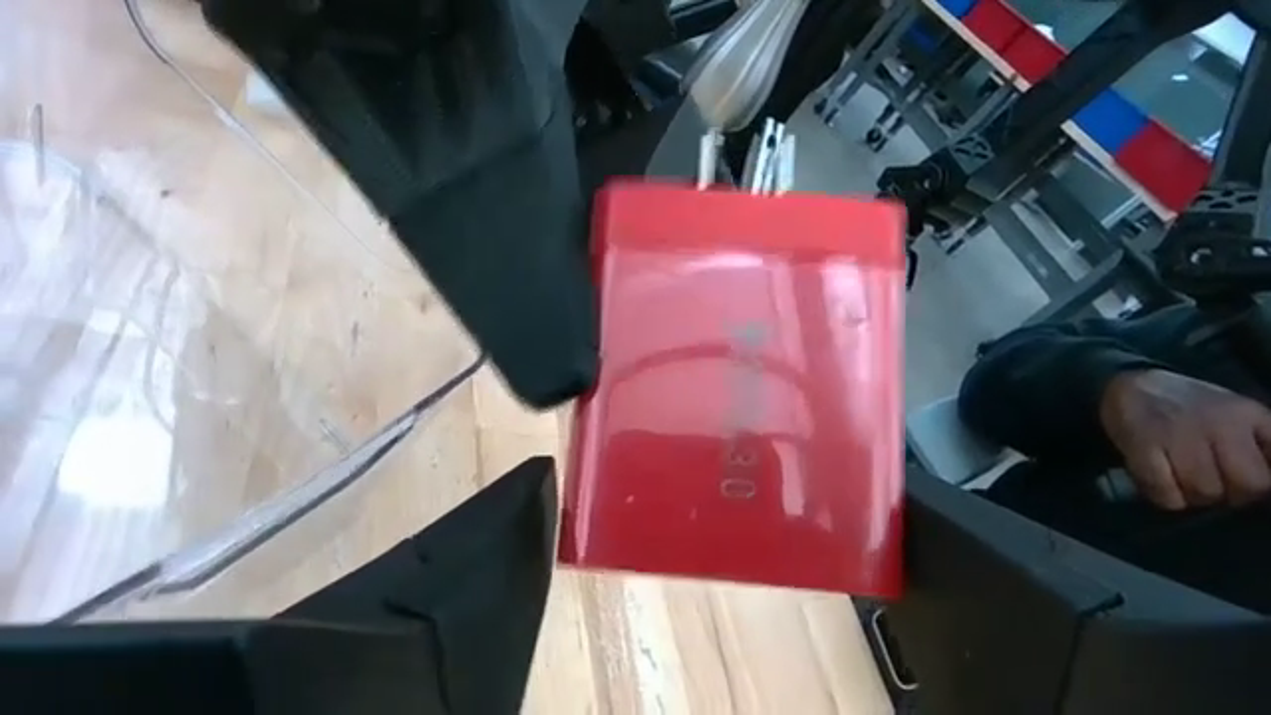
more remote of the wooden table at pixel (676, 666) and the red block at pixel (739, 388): wooden table
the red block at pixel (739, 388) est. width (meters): 0.043
